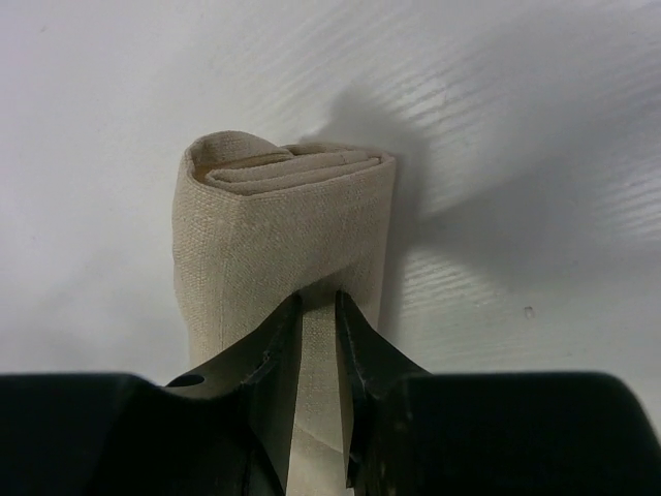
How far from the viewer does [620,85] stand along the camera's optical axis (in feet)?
0.370

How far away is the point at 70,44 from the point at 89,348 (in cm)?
24.4

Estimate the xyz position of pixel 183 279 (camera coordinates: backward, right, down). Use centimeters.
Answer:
(-14.2, -5.2, 1.0)

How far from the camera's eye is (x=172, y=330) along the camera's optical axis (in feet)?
0.888

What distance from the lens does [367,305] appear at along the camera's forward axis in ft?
0.524

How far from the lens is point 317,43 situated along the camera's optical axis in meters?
0.148

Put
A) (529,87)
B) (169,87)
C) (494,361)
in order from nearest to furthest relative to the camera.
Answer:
(529,87)
(494,361)
(169,87)

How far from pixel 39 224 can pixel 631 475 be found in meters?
0.360

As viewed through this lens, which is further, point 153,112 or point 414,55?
point 153,112

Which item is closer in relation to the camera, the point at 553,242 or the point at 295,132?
the point at 553,242

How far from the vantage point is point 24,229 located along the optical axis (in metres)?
0.312

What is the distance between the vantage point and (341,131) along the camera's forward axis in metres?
0.158

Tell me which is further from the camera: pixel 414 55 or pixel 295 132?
pixel 295 132

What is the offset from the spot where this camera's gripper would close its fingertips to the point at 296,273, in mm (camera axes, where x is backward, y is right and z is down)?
(8, -7, -12)

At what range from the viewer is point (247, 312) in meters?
0.146

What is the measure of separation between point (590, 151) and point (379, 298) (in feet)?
0.294

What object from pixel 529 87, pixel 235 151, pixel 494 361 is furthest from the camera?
pixel 494 361

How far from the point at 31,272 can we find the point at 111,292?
0.105 meters

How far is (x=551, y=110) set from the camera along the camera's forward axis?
12.3 centimetres

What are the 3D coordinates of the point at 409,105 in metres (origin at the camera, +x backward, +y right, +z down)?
(-0.142, 0.027, -0.050)

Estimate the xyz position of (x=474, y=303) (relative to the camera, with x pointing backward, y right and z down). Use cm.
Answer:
(-16.1, 5.6, 2.1)

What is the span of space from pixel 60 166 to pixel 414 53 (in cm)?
23.4

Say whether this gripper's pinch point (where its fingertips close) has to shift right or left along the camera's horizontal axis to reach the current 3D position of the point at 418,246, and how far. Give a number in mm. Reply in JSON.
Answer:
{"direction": "right", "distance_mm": 39}

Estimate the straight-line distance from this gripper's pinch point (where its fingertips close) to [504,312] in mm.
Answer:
72

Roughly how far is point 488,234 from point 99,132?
21.0cm

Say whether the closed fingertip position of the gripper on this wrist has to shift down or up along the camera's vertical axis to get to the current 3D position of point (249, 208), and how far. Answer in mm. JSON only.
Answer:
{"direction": "up", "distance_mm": 32}

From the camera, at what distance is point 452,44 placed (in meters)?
0.128
